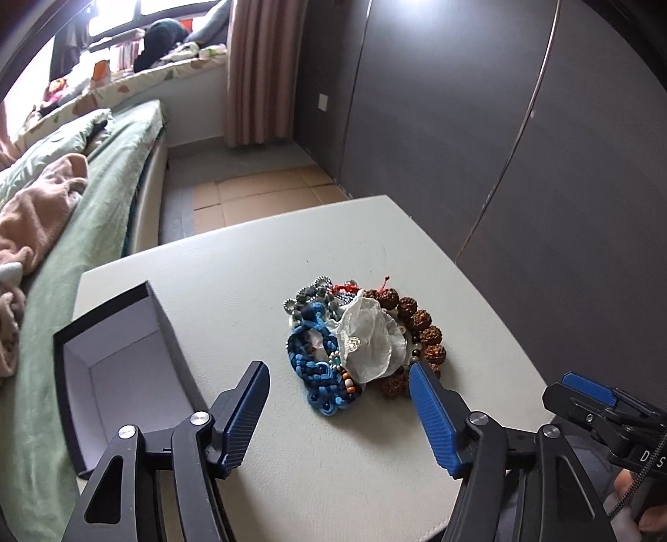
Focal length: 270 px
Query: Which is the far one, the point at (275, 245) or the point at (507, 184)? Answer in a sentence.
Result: I think the point at (507, 184).
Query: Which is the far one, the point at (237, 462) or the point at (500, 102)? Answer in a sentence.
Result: I think the point at (500, 102).
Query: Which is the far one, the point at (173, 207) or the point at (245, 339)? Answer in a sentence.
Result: I think the point at (173, 207).
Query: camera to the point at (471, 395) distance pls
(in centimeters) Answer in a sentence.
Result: That's 18.6cm.
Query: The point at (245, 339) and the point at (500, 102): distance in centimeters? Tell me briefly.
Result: Roughly 67.4cm.
